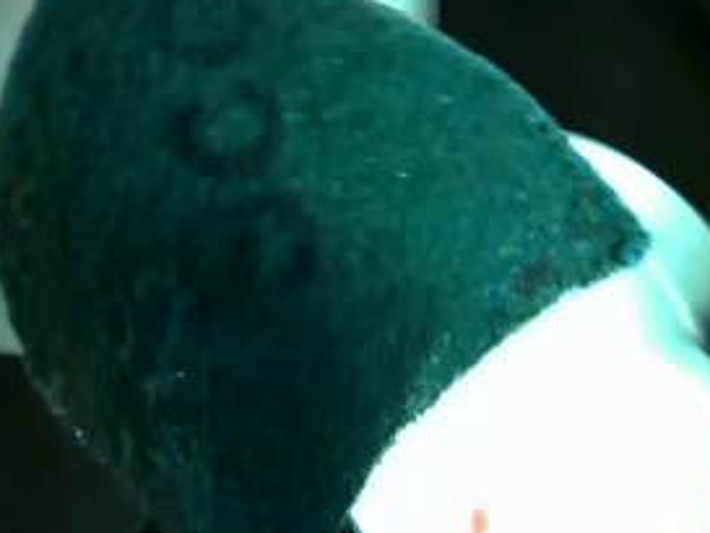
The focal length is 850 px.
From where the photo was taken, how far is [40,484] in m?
0.19

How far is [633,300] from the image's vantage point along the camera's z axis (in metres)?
0.28

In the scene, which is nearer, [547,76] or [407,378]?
[407,378]

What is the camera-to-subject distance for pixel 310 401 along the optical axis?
0.07 metres

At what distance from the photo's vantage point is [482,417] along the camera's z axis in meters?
0.25

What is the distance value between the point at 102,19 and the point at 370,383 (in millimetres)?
47

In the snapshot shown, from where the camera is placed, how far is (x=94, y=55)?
0.278ft

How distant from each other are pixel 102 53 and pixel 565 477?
217 millimetres

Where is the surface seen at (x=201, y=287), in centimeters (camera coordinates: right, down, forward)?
(-1.4, 0.2, 7.6)

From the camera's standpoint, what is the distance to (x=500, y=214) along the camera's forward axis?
0.08 metres

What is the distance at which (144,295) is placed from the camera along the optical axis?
3.06 inches

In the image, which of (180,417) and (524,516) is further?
(524,516)

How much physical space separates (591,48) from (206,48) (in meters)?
0.24

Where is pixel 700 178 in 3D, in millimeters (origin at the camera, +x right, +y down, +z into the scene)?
(121, -32, 314)

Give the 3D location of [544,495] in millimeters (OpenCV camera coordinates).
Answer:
(55, 67, 260)

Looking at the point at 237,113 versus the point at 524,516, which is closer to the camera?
the point at 237,113

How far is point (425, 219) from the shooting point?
0.264 feet

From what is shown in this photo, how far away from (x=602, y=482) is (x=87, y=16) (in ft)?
0.75

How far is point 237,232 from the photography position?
76mm
